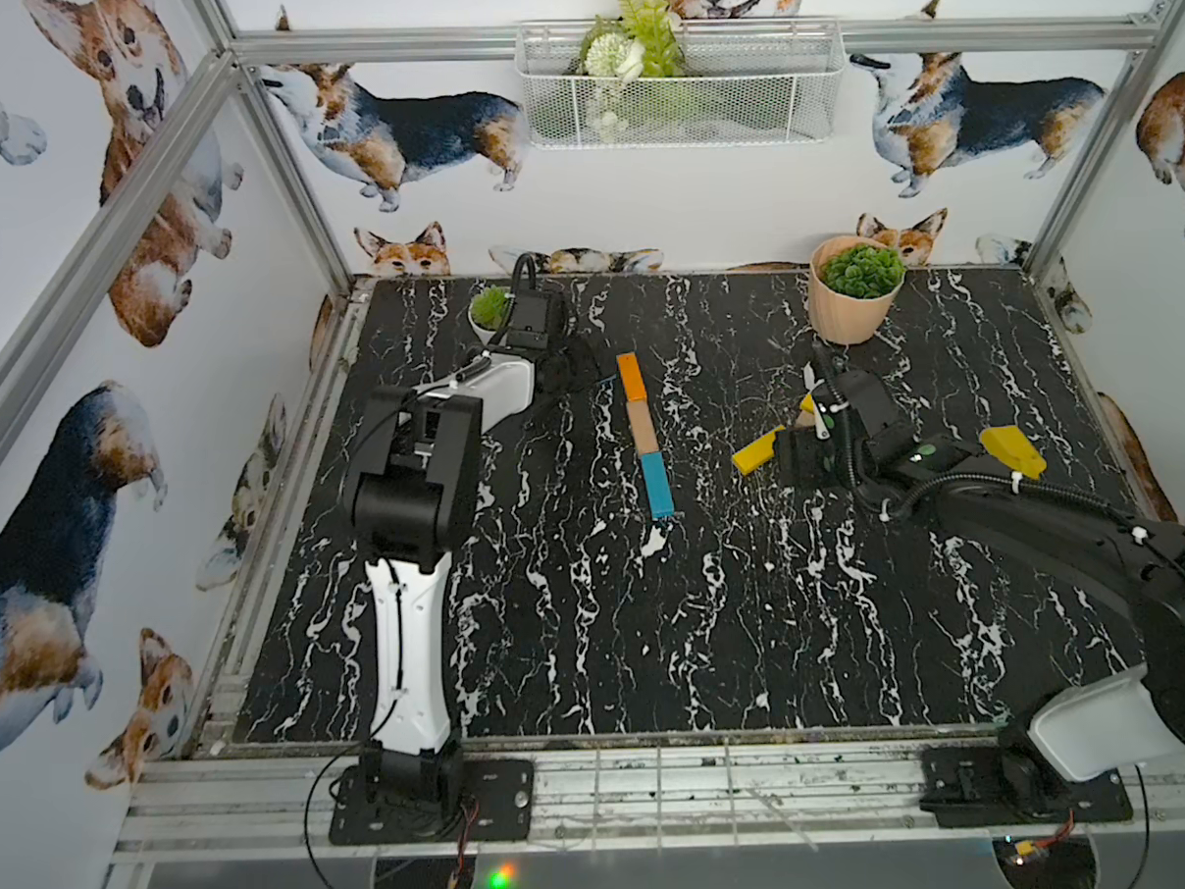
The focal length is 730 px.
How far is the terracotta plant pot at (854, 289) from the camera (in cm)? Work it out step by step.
Actual size ~ 13.4 cm
Edges: (808, 289), (901, 289)
Apparent size = 901 - 808 = 93 px
Depth = focal length * actual size / apparent size = 730 * 13.4 / 93 = 105.2 cm
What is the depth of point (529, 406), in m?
0.804
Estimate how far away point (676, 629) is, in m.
0.869
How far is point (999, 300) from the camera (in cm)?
120.9
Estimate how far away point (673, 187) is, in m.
1.140
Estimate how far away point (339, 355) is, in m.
1.168
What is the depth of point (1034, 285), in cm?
127.3
